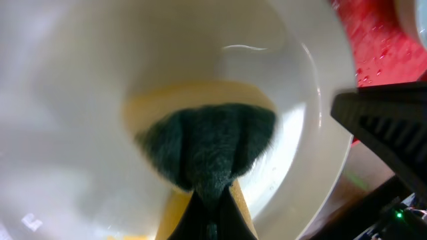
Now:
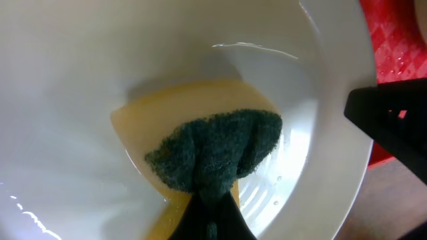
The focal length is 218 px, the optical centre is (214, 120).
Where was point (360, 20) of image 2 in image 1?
[339, 42]
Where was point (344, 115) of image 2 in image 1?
[330, 114]
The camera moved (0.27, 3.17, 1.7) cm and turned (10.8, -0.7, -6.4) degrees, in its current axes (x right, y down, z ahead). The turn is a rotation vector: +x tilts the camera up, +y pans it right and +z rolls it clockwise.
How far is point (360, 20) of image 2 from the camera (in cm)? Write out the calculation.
Match in image 1: (339, 42)
Lens distortion: small
Without the rotation = (339, 42) rotated by (-10.8, 0.7, 6.4) degrees = (343, 99)
Disparity in y = 99 − 20 = 79 px
Pixels from centre = 99 − 120 = -21 px
Depth = (focal length × move down − pixels from centre × move ahead) ÷ disparity = (218 × 3.17 − (-21) × 1.7) ÷ 79 = (691.06 − (-35.7)) ÷ 79 = 726.76 ÷ 79 = 9.2 cm
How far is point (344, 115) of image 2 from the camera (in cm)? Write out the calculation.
Match in image 1: (330, 114)
Lens distortion: small
Without the rotation = (330, 114) rotated by (-10.8, 0.7, 6.4) degrees = (333, 169)
Disparity in y = 169 − 115 = 54 px
Pixels from centre = 169 − 120 = 49 px
Depth = (focal length × move down − pixels from centre × move ahead) ÷ disparity = (218 × 3.17 − 49 × 1.7) ÷ 54 = (691.06 − 83.3) ÷ 54 = 607.76 ÷ 54 = 11.3 cm
